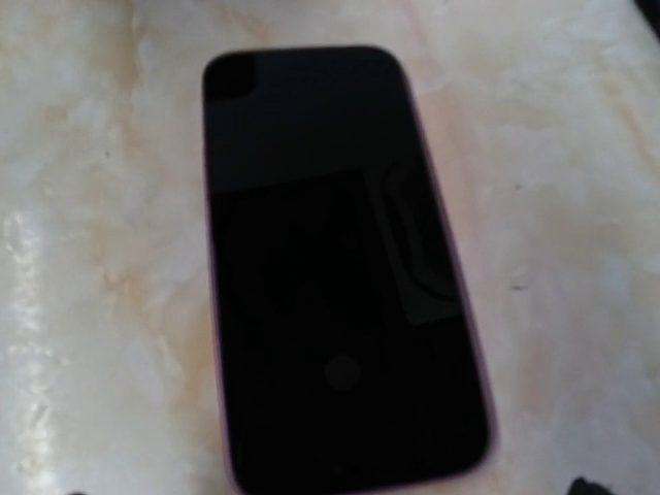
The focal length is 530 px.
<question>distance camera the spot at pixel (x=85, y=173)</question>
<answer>~0.164 metres.</answer>
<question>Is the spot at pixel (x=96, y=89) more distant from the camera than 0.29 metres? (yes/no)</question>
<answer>No.</answer>
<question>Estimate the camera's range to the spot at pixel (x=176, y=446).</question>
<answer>~0.136 metres.</answer>
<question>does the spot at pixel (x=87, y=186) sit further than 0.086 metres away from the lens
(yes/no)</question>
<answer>Yes.</answer>
